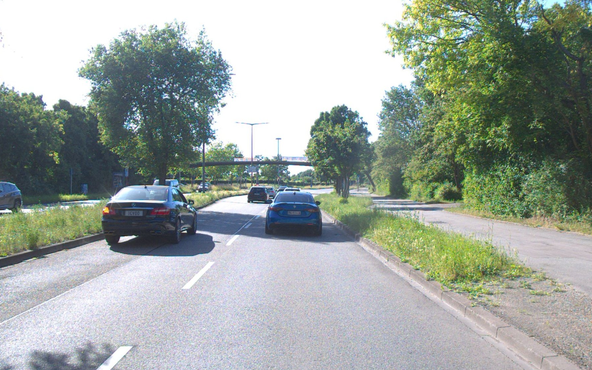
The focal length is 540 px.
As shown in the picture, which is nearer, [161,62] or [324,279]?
[324,279]

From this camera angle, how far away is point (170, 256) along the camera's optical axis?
11.7 meters

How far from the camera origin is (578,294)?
24.0ft

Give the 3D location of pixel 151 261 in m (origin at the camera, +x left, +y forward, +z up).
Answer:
(2.99, 11.09, -1.50)

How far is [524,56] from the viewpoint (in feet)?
55.8

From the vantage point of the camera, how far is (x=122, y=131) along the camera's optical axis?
28.2 m

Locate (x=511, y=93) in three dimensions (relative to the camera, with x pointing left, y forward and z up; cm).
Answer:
(-710, 1761, 286)

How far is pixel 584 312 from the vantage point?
6279mm

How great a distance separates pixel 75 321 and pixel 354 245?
31.7ft

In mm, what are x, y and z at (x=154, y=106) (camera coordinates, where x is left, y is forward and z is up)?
(7670, 29230, 4059)

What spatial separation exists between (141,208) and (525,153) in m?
15.2

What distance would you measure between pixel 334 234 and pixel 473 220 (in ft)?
21.8

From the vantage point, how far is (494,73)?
18.3 meters

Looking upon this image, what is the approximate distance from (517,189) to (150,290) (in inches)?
665

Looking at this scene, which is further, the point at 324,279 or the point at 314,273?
the point at 314,273

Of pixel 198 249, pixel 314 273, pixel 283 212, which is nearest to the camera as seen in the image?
pixel 314 273

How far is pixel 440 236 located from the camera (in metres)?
12.6

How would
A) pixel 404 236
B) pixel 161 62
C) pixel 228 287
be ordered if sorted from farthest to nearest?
pixel 161 62 > pixel 404 236 > pixel 228 287

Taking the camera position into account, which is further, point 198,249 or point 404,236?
point 198,249

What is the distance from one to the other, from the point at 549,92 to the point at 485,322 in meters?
17.1

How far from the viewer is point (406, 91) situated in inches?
2658

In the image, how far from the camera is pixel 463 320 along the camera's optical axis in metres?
6.38

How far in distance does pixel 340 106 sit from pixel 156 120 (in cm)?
4781
